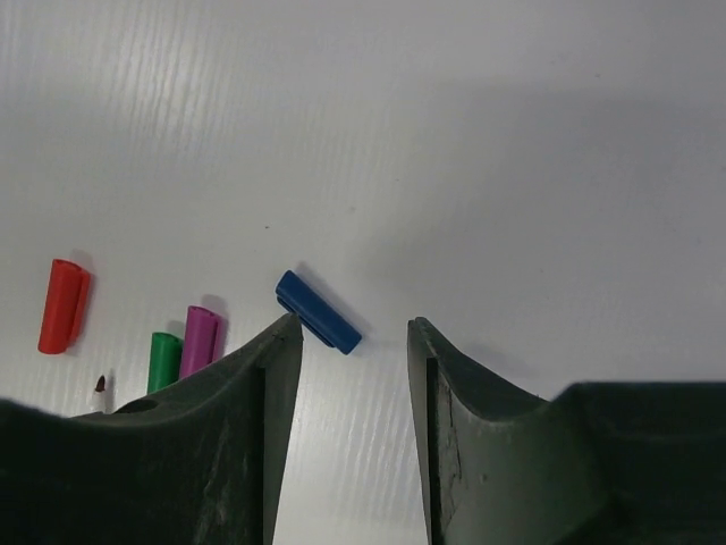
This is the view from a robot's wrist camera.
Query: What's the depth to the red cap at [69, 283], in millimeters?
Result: 193 mm.
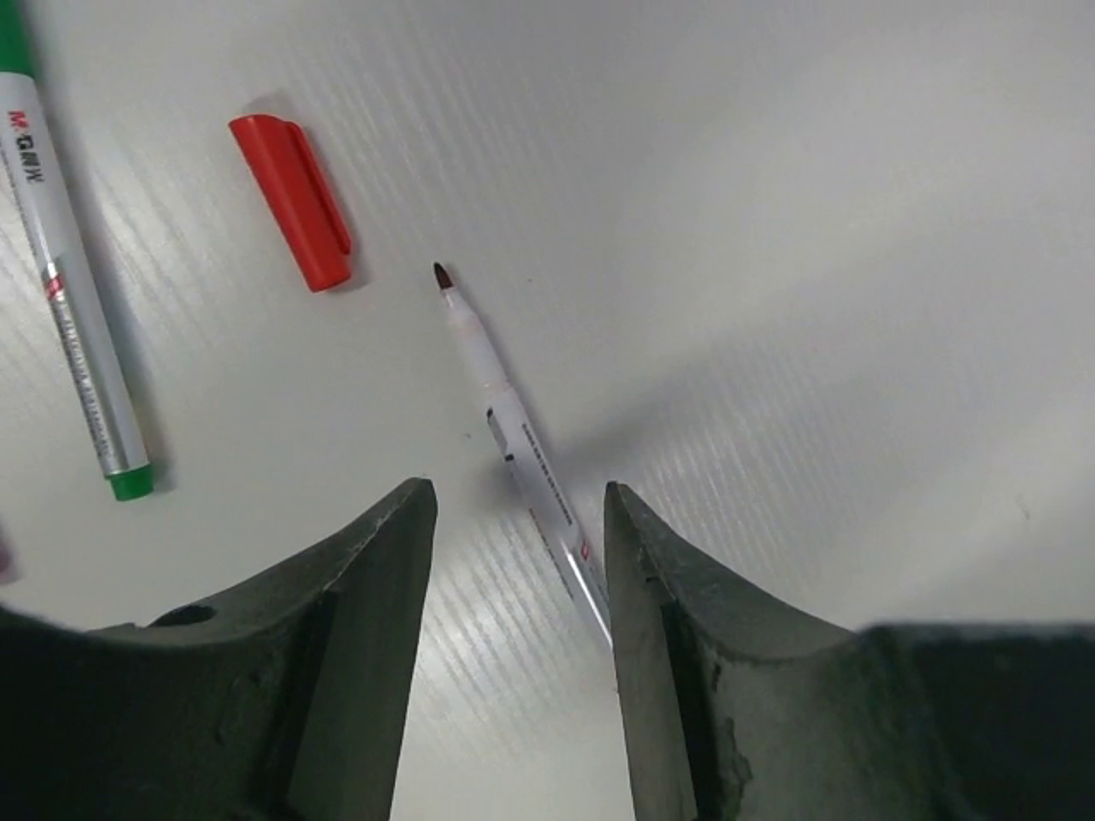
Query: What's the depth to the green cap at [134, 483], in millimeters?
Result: 166 mm.
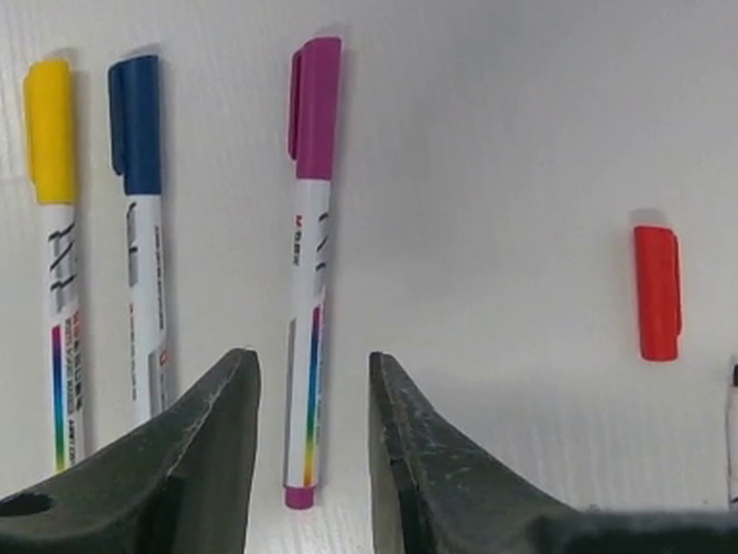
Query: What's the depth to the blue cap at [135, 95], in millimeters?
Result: 220 mm.
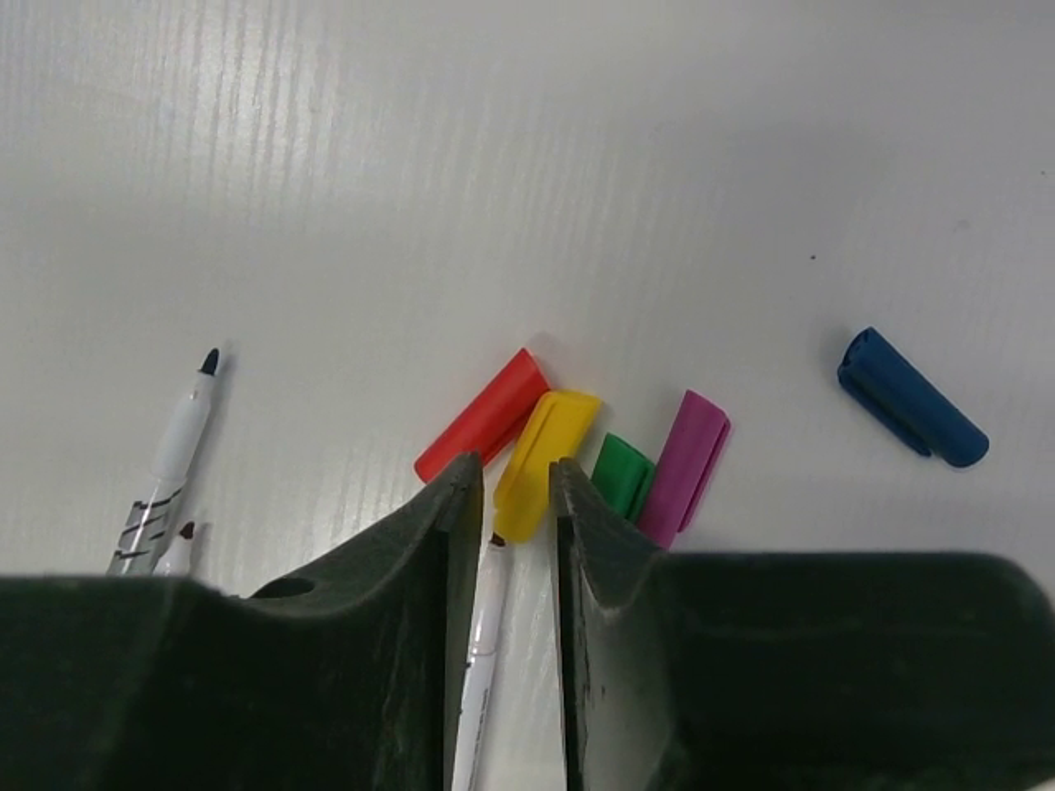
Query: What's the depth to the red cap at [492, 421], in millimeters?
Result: 163 mm.
